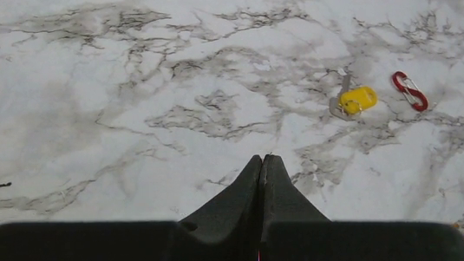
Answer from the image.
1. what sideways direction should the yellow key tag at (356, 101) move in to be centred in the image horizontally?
left
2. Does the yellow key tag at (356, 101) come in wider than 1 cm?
Yes.
